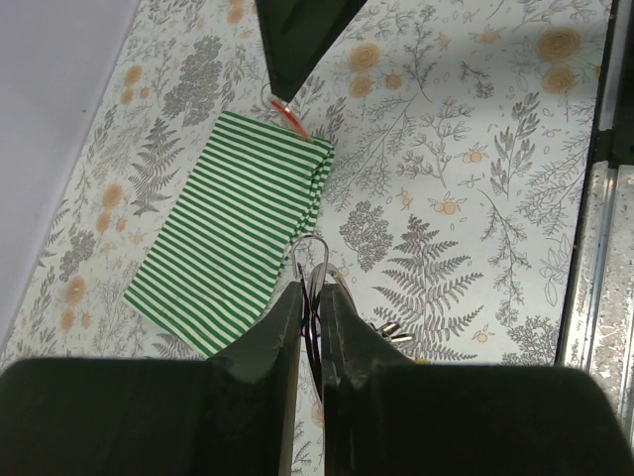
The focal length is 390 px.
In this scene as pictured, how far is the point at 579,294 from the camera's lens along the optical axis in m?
0.317

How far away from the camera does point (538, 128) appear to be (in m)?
0.364

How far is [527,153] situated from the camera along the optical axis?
1.189 feet

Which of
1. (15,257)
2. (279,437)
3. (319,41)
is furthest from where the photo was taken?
(15,257)

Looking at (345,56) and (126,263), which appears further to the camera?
(126,263)

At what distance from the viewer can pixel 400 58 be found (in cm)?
44.3

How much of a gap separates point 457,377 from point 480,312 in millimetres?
341

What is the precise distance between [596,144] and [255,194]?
1.137 ft

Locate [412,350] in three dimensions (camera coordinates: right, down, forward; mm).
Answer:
(86, 99, 356)

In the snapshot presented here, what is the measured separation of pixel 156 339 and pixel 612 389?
46.4 cm

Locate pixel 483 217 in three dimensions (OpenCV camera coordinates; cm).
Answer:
(15.5, -2.4, 36.2)

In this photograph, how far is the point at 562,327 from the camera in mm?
316

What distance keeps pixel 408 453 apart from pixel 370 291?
0.361 m

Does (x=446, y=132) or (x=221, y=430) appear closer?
(x=221, y=430)

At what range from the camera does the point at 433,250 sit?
14.66 inches

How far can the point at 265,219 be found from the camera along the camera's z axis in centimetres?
44.1

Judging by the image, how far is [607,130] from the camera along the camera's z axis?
1.115ft
